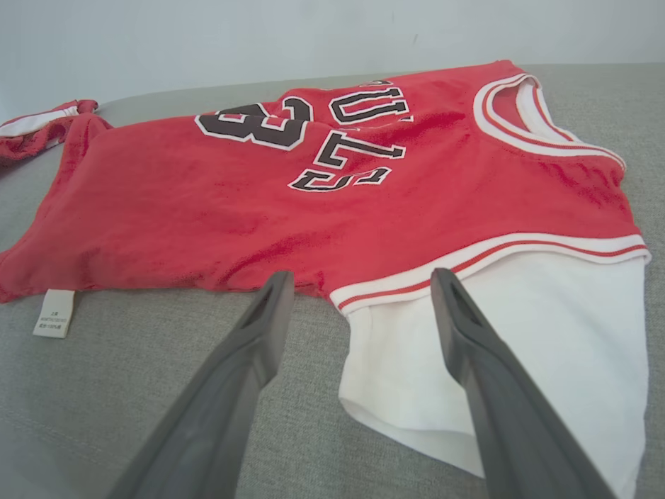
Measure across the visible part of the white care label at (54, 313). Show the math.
True size ≈ 3.3 cm
Edges: (49, 337), (61, 289)
Size in the image = √((61 - 49)² + (337 - 289)²) = 49 px
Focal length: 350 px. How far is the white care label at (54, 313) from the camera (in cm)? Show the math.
Depth = focal length · true size / size in the image = 350 · 3.3 / 49 = 23.6 cm
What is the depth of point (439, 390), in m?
0.157
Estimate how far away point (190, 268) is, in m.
0.212
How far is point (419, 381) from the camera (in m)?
0.160
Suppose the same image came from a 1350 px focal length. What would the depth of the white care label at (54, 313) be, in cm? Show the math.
Depth = focal length · true size / size in the image = 1350 · 3.3 / 49 = 90.9 cm
